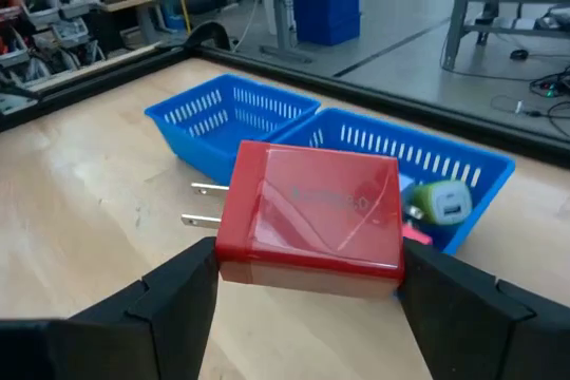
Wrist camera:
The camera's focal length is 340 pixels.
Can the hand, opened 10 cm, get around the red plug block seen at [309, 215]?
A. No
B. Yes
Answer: B. Yes
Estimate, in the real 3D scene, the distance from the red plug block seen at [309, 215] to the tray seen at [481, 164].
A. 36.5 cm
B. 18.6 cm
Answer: B. 18.6 cm
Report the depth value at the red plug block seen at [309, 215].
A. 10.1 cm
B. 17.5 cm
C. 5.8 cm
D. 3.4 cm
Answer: A. 10.1 cm
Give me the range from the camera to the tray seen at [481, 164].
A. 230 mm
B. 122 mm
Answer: A. 230 mm
